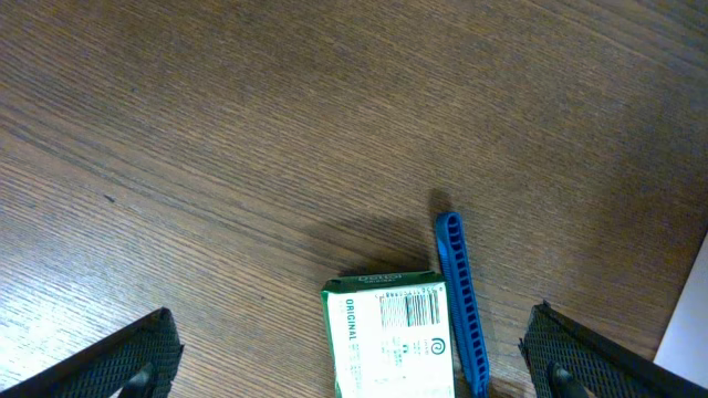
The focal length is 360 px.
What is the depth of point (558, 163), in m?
0.183
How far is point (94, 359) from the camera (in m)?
0.067
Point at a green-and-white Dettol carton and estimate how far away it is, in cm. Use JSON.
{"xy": [387, 320], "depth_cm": 15.5}
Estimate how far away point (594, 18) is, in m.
0.182
